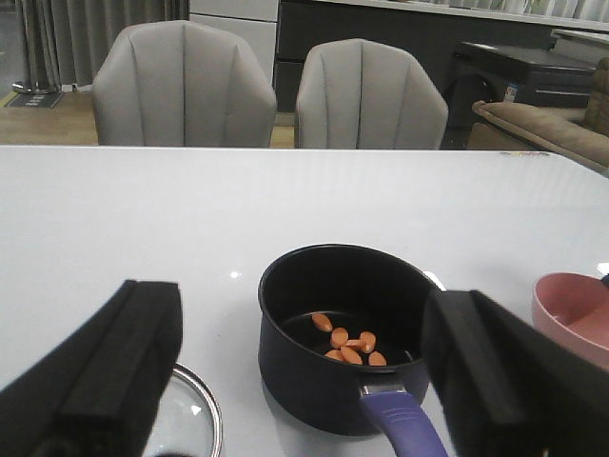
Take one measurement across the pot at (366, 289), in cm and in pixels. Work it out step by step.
Real size ≈ 17.0 cm
Edges: (352, 246), (352, 434)
Size in the image = 434 - 246 = 188 px
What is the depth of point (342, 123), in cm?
142.7
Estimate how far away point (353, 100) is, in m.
1.43
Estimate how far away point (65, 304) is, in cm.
48.7
